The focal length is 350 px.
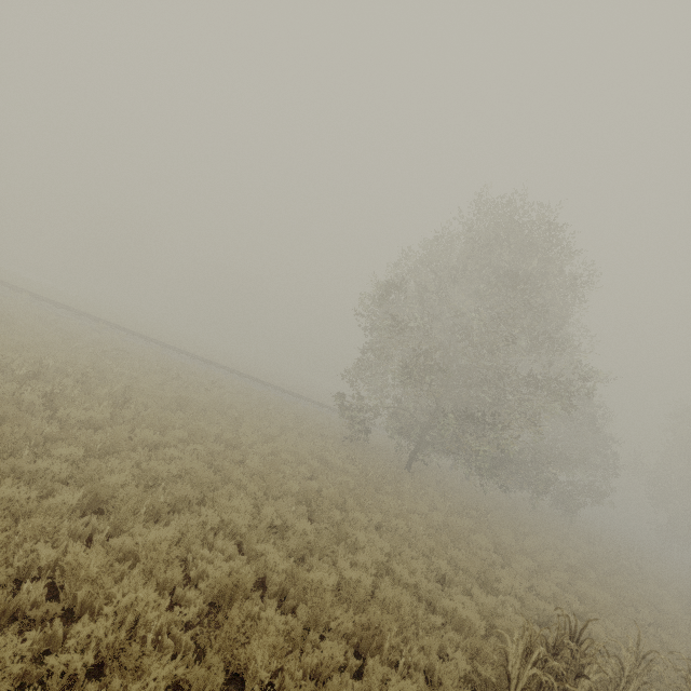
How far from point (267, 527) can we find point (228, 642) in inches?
143

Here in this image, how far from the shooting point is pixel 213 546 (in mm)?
6910

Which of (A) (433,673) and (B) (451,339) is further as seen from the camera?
(B) (451,339)

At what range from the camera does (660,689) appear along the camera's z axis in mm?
8484

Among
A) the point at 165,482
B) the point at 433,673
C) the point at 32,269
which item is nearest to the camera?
the point at 433,673

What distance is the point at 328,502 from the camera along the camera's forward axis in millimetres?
10242

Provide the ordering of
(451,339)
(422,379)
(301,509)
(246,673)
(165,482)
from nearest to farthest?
(246,673), (165,482), (301,509), (422,379), (451,339)

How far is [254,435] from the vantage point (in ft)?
47.2

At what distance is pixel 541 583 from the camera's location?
480 inches

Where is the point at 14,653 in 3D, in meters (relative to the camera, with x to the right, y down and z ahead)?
(-3.33, 3.10, 3.48)

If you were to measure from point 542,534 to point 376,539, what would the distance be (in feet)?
53.6

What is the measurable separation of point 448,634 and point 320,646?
2955 mm

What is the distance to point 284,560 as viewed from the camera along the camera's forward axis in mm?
7289

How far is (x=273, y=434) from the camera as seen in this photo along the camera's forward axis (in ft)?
51.5

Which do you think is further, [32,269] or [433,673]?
[32,269]

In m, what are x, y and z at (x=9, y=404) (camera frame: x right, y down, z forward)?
(-7.78, 1.36, 8.00)

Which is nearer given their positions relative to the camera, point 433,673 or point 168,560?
point 168,560

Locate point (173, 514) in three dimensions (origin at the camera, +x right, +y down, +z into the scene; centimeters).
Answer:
(-382, 375, 766)

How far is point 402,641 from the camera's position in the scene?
6730mm
